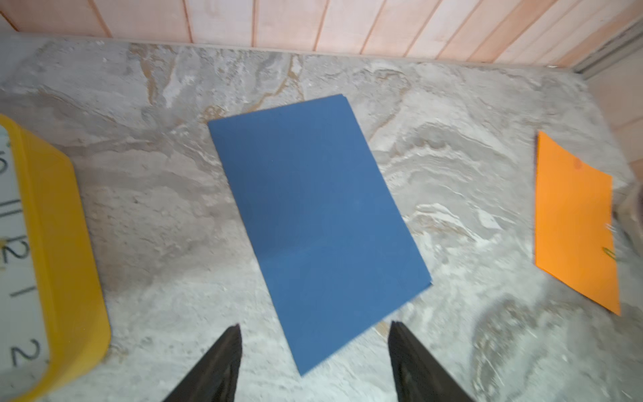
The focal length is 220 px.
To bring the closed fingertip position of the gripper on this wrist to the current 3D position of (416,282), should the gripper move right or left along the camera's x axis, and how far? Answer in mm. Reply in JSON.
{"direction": "right", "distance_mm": 99}

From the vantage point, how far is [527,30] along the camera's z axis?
361 mm

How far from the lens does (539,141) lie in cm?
34.6

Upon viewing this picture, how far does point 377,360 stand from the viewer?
0.627 ft

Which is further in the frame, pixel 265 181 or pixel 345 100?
pixel 345 100

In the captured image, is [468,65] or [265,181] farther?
[468,65]

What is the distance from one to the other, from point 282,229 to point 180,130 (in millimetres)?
118

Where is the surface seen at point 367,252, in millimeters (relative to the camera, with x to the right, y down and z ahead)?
(49, 42, 214)

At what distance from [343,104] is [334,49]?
90mm

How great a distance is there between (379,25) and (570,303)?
401mm

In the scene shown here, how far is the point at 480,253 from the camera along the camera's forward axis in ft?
0.841

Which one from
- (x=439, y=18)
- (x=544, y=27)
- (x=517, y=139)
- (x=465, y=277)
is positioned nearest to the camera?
(x=465, y=277)

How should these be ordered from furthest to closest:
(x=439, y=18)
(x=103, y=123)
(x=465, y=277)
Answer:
(x=439, y=18) → (x=465, y=277) → (x=103, y=123)

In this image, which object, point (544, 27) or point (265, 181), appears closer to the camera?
point (265, 181)

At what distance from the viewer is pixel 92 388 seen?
0.448 ft

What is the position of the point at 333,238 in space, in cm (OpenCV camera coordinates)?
(1.6, 2.8, 20.8)

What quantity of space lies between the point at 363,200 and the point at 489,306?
173mm

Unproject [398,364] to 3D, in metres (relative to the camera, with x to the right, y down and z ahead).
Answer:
(0.031, 0.056, 0.085)

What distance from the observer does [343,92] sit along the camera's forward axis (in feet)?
0.851

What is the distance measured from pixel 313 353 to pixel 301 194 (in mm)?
124

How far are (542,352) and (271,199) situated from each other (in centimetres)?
32.9

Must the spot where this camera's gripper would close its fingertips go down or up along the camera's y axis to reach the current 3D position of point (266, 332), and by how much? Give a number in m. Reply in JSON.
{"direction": "down", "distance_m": 0.040}

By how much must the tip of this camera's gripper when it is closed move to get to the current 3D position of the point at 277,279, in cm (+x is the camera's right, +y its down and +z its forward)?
(-3.1, 0.6, 8.9)

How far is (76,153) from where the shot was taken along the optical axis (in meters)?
0.166

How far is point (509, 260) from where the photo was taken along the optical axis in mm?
266

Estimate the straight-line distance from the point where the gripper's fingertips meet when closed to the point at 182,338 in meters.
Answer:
0.116

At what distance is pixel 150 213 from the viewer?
170 mm
